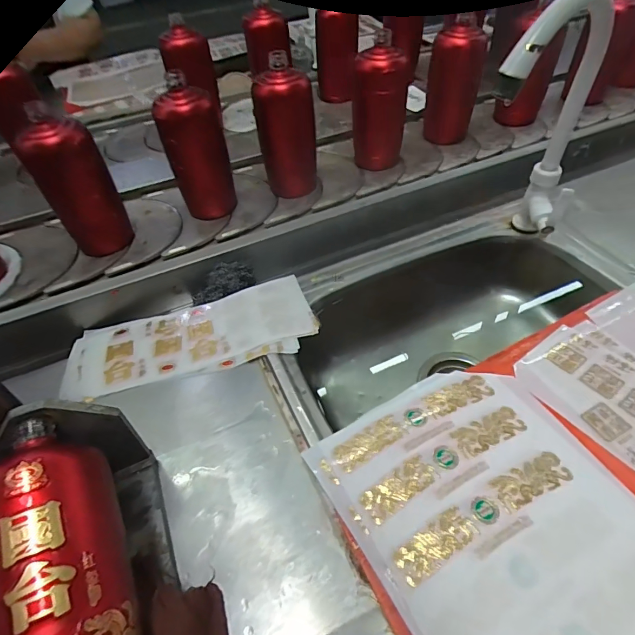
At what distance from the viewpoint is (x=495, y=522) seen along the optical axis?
33.8cm

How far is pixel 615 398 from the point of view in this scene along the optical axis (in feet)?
1.323

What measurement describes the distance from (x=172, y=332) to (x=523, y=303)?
0.476 metres

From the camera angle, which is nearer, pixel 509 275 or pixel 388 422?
pixel 388 422

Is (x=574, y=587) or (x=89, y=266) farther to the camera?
(x=89, y=266)

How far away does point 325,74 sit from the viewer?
0.847 meters

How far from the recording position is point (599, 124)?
2.463ft

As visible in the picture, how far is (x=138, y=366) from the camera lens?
1.576ft

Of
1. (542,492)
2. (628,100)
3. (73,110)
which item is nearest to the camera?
(542,492)

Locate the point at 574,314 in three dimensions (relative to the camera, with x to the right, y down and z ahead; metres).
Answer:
(0.303, -0.004, 0.494)

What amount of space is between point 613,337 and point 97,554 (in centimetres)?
51.2

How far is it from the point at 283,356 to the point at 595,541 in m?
0.324

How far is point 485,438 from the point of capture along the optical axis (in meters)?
0.386

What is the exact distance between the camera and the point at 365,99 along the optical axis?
61.7 cm

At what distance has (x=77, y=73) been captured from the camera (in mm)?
1074

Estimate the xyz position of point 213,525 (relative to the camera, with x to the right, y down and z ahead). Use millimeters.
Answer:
(-89, 178, 358)

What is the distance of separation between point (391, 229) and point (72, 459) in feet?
1.817

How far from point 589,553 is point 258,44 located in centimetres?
86.8

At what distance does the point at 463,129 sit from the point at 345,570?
69.5 cm

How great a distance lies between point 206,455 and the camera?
401 mm

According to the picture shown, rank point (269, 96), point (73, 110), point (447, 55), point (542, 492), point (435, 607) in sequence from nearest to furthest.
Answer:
point (435, 607), point (542, 492), point (269, 96), point (447, 55), point (73, 110)

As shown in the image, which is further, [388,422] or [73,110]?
[73,110]

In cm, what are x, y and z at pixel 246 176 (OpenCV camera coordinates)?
(-12.0, -23.9, 70.7)
